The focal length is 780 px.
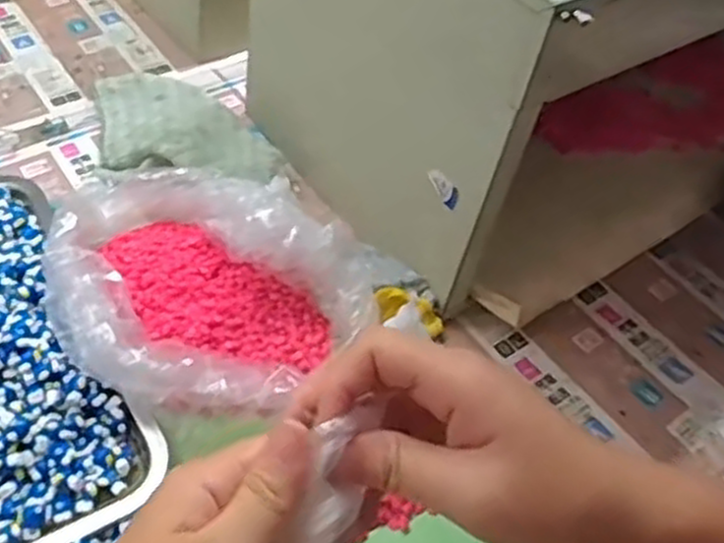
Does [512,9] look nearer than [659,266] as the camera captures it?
Yes

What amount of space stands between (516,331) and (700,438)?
13.8 centimetres

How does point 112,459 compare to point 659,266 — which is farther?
point 659,266

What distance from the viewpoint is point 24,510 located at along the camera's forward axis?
457 millimetres

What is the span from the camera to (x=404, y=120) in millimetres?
529

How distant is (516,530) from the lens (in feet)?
0.952

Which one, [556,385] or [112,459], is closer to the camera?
[112,459]

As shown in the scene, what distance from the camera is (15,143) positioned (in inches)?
26.08

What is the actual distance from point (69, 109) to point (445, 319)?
0.397 metres

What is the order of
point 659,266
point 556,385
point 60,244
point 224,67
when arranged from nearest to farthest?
point 60,244 → point 556,385 → point 659,266 → point 224,67

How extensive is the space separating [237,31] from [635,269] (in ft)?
1.341

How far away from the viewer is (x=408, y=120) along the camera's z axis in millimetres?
525

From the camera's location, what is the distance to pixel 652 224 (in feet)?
2.190

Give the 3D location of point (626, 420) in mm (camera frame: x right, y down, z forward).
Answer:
(179, 100, 559)

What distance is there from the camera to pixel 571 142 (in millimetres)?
727

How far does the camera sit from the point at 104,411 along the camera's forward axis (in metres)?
0.495

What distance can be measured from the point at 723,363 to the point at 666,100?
0.942 feet

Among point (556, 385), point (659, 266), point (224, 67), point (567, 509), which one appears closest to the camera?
point (567, 509)

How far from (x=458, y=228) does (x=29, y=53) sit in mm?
489

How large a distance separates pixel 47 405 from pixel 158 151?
24.1 centimetres

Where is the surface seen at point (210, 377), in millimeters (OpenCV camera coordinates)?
(-98, 66, 503)

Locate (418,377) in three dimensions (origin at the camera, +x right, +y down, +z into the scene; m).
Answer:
(0.020, 0.038, 0.295)

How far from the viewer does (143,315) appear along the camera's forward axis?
539mm
